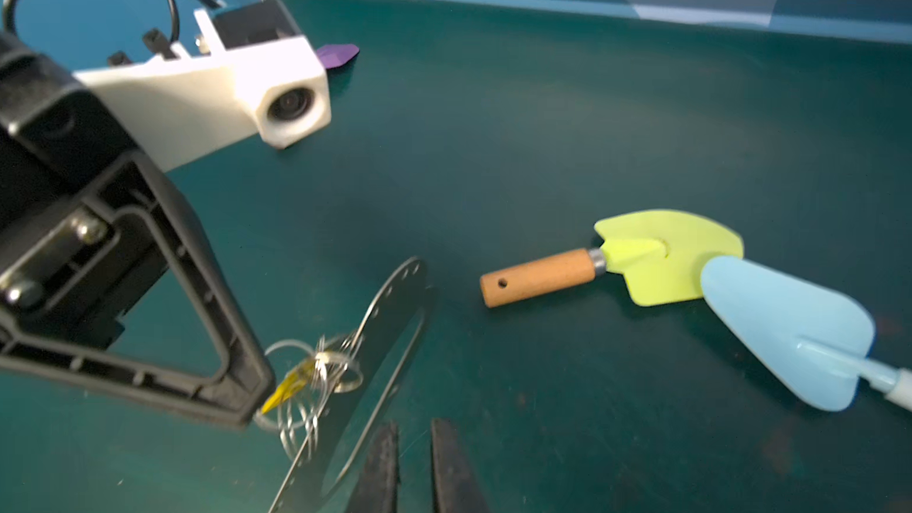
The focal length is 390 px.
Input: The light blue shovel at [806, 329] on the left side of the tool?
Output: No
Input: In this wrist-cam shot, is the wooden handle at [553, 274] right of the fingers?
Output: Yes
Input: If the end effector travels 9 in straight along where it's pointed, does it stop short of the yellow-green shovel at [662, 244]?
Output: No
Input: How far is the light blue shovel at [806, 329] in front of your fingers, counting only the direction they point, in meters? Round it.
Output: 0.12 m
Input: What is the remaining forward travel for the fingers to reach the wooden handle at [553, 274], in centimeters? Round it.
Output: 17 cm
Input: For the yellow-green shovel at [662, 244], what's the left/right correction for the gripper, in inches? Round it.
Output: 7 in right
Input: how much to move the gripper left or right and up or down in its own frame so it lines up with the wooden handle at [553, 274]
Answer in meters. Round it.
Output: 0.10 m right, 0.08 m down
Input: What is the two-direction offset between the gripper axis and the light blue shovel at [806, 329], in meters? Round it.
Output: 0.24 m right, 0.08 m down
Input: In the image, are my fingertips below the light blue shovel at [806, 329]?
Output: Yes
